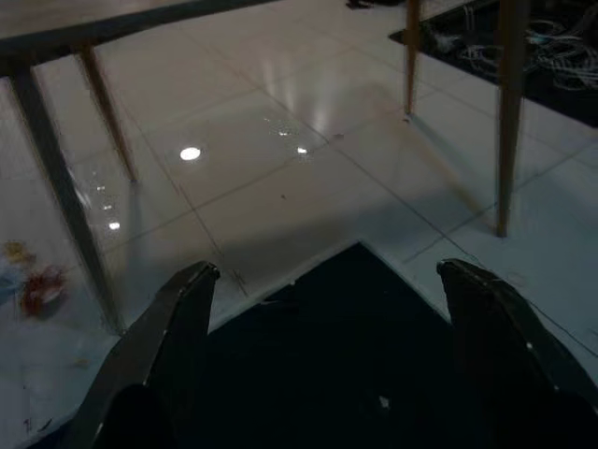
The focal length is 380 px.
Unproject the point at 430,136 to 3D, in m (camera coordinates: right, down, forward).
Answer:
(0.449, -0.312, 1.340)

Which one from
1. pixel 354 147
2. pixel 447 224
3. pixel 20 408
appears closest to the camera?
pixel 20 408

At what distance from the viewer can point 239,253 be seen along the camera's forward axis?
1071 mm

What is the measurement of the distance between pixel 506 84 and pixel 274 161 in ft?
2.426

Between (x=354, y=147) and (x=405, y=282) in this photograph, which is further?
(x=354, y=147)

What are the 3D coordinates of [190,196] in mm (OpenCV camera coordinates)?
(-360, -91, 1232)

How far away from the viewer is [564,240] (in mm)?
1025

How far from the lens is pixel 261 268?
1033 mm

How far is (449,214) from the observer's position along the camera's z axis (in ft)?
3.641

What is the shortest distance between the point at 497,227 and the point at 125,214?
110.0 cm

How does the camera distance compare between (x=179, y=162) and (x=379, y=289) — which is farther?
(x=179, y=162)

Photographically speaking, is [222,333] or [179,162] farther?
[179,162]

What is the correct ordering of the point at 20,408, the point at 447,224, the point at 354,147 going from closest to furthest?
the point at 20,408 < the point at 447,224 < the point at 354,147

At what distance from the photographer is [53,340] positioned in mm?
947

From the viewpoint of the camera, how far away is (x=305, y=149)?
4.410 feet

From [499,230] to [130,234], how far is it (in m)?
1.056

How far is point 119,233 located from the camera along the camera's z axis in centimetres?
115.6

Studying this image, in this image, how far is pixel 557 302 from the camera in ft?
3.004

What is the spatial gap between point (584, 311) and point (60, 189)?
3.781 feet

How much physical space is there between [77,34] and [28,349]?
80.8cm

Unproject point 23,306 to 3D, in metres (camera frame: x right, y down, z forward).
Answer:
(-0.736, 0.214, 1.010)

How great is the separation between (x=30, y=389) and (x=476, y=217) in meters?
1.212

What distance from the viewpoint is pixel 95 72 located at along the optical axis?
1.031 meters
